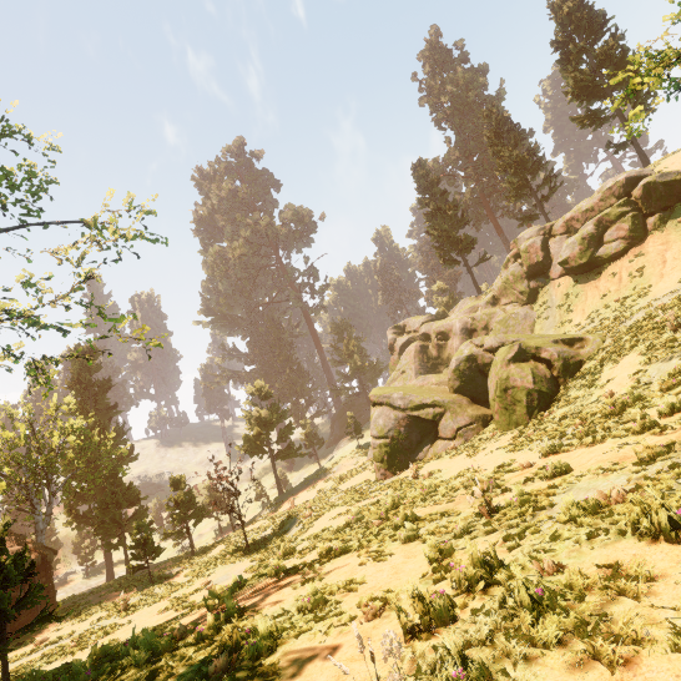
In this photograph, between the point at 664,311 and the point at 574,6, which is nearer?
the point at 664,311

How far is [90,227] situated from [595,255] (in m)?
25.2

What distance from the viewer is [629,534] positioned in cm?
484

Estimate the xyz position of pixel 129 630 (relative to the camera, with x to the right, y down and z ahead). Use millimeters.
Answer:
(-7446, 10251, 13871)

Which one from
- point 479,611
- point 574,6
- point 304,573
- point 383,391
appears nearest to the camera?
point 479,611

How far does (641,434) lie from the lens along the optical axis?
28.9 ft

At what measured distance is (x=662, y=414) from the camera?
30.2 ft

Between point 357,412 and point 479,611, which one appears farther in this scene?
point 357,412

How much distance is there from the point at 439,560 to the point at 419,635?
7.76ft

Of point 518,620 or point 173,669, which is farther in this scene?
point 173,669

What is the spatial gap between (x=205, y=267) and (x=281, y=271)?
590 inches

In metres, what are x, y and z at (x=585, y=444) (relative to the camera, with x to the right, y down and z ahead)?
(6.39, 2.73, 10.21)

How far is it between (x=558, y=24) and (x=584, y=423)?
33.2 metres

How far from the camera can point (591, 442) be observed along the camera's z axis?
395 inches

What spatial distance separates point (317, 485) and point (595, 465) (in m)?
27.1

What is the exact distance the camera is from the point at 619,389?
43.4 feet

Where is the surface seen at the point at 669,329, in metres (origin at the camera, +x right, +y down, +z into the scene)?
(11.66, -0.35, 13.97)

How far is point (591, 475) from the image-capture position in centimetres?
773

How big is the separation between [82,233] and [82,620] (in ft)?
57.2

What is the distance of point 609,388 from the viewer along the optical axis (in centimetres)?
1392

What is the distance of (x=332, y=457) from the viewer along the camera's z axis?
50.7 metres

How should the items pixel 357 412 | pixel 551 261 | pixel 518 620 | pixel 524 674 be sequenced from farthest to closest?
pixel 357 412 > pixel 551 261 > pixel 518 620 > pixel 524 674

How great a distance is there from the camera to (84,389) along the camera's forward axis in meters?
41.6
